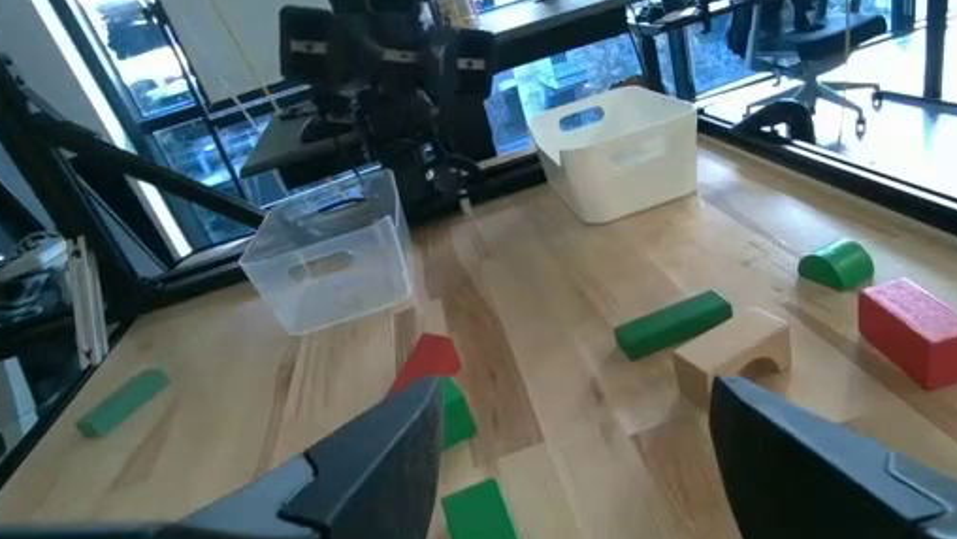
In the pointing direction, the distance still to close between the jaws and the plain wood block at (750, 340) is 21.5 cm.
Centering the tool tip on the plain wood block at (750, 340) calls for a sideways translation of 11.4 cm to the right.
To reach the small green wooden block at (839, 266), the hand has to go right.
The scene depth at the small green wooden block at (839, 266) is 40.5 cm.
